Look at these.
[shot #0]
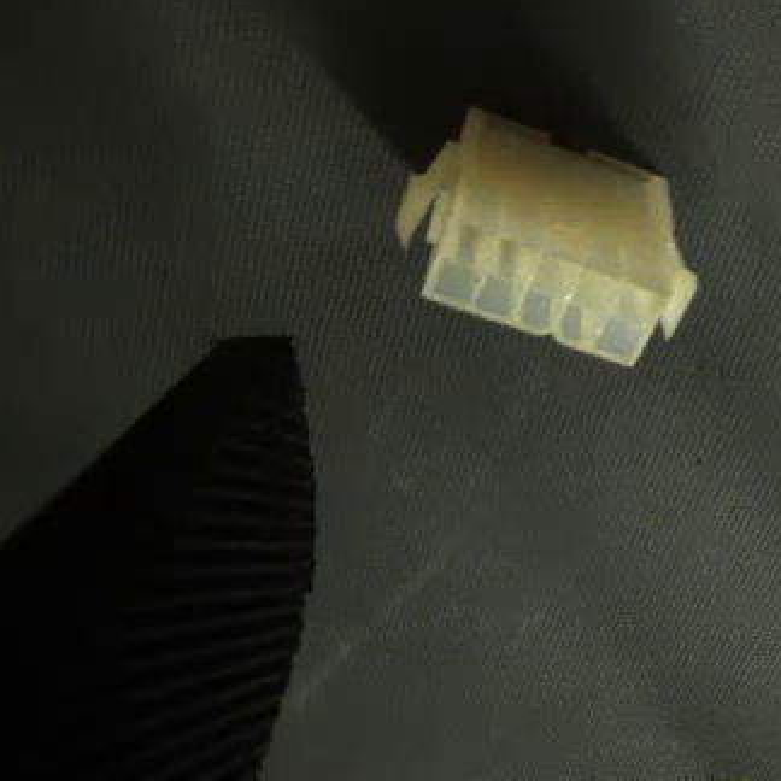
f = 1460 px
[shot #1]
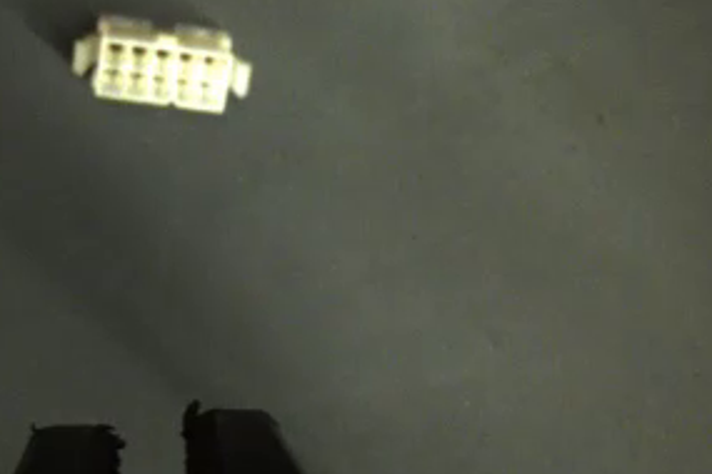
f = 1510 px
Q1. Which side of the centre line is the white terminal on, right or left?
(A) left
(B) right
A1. A

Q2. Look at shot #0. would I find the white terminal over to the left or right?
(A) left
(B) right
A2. B

